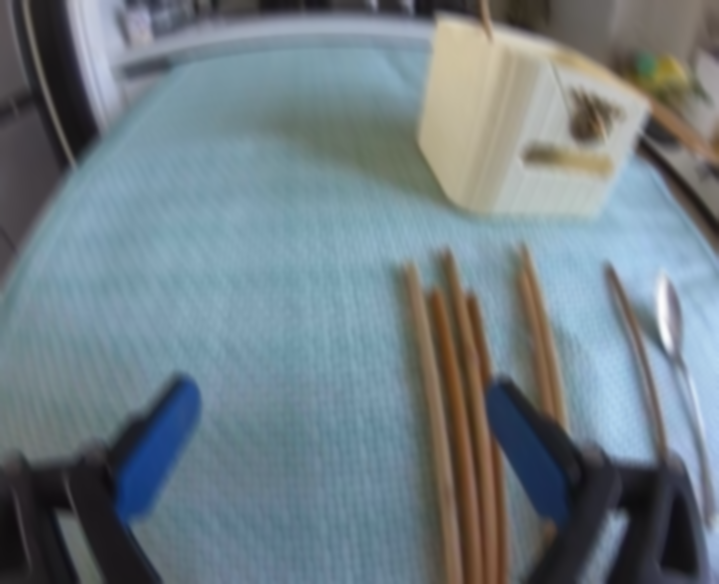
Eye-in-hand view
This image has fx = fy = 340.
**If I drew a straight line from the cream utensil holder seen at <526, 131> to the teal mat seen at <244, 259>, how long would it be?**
7.6 inches

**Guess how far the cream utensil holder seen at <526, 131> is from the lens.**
7.0 inches

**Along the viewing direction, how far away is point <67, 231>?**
8.1 inches

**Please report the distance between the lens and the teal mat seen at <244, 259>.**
7.9 inches

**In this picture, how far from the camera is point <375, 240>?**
8.5 inches

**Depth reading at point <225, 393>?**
5.9 inches

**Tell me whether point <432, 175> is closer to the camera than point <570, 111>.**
No

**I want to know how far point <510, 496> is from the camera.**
4.9 inches

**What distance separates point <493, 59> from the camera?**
6.0 inches

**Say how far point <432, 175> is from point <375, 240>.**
3.9 inches

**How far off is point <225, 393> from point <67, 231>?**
8.3 inches

